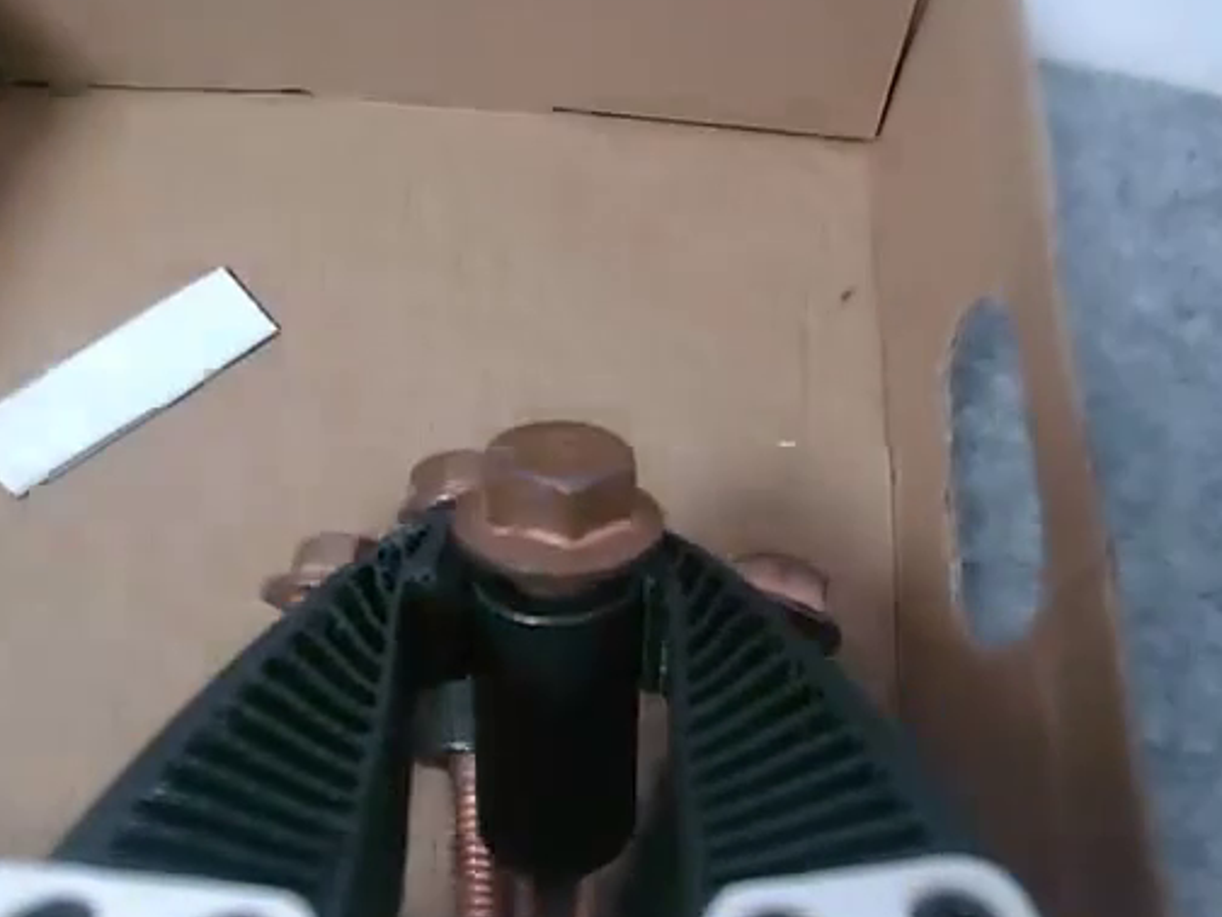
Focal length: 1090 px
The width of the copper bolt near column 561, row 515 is 19 millimetres.
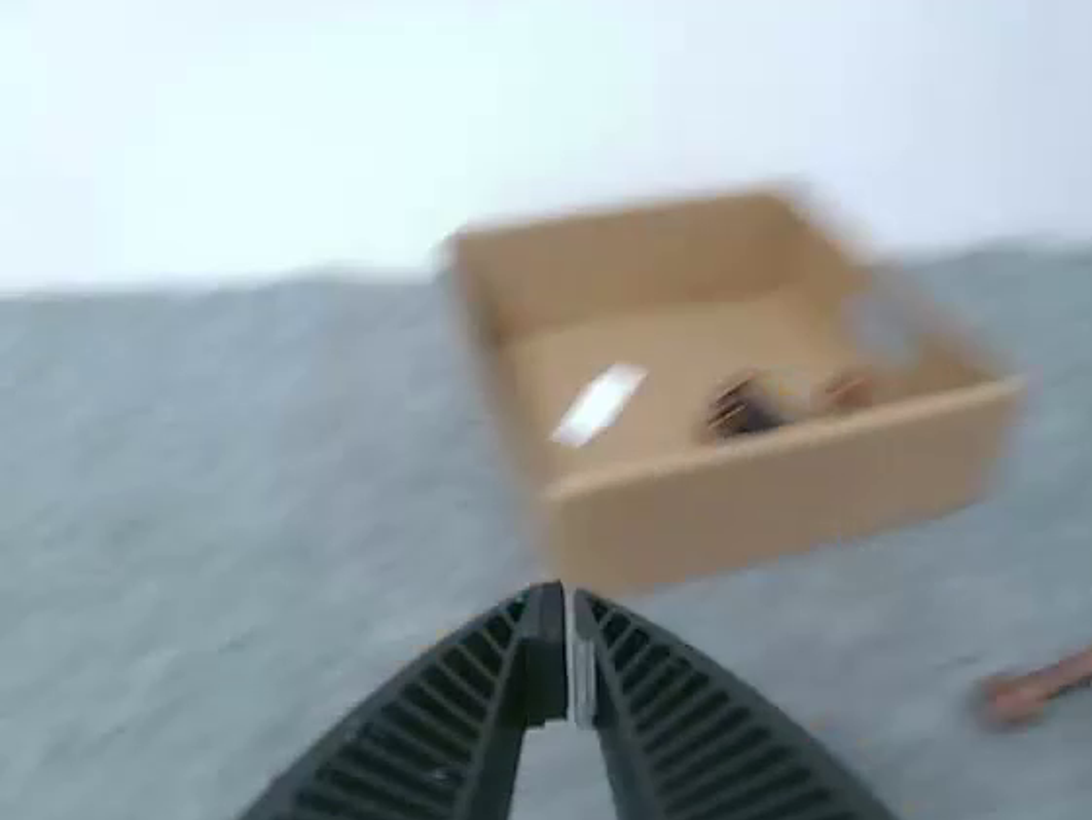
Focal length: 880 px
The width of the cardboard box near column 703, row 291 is 202 millimetres.
